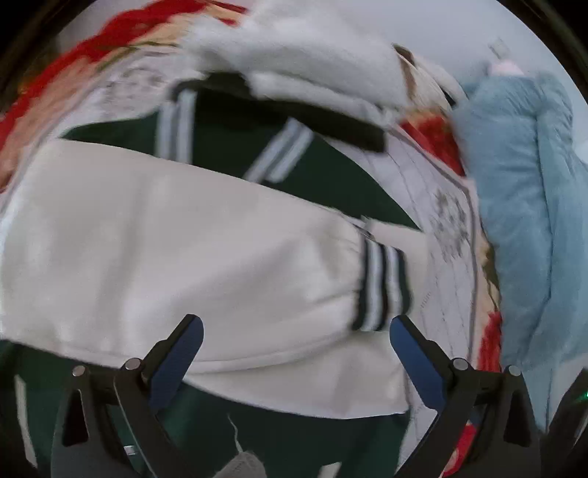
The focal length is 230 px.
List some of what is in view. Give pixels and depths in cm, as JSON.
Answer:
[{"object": "white fleece garment", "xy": [316, 63], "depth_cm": 18.8}, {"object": "jacket", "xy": [279, 177], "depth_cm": 24.3}]

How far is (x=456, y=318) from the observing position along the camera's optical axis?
1.013ft

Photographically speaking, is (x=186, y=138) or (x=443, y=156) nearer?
(x=186, y=138)

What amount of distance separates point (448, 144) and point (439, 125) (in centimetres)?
6.5

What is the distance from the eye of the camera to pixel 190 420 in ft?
0.470

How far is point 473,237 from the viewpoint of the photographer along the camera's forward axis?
0.399 m

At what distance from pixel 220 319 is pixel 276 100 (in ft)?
0.825

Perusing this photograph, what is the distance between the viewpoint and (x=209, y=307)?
0.161 m

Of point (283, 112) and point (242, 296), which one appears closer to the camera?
point (242, 296)

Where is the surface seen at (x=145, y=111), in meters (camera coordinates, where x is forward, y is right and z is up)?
(0.218, -0.211, 0.193)

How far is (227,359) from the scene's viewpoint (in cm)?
15.5

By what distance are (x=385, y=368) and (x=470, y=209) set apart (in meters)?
0.462

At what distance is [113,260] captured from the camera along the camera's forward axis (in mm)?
146

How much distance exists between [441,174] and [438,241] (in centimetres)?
16.9

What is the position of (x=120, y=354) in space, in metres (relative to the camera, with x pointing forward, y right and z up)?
(0.134, -0.153, -0.093)

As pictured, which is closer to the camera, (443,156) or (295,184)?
(295,184)

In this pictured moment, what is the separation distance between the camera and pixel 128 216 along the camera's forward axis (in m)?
0.158

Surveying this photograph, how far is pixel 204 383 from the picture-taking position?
147mm
